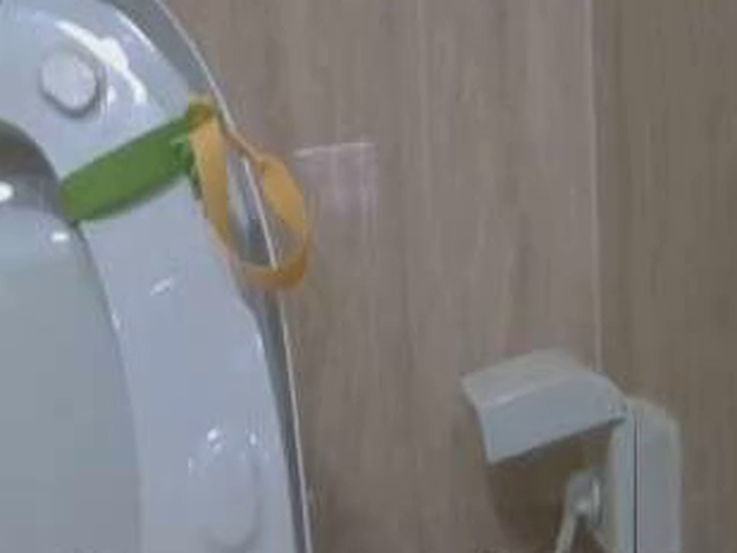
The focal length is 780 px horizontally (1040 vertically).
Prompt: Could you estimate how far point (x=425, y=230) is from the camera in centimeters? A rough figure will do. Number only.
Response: 71

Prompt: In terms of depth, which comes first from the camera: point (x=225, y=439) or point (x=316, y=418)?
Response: point (x=225, y=439)

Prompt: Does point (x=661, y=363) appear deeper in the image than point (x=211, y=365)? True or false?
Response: True.

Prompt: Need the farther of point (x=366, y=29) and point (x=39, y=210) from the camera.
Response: point (x=366, y=29)

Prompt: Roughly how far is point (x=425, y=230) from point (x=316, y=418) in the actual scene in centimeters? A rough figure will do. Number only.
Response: 16

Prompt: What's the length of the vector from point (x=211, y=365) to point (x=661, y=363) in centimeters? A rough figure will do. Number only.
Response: 47

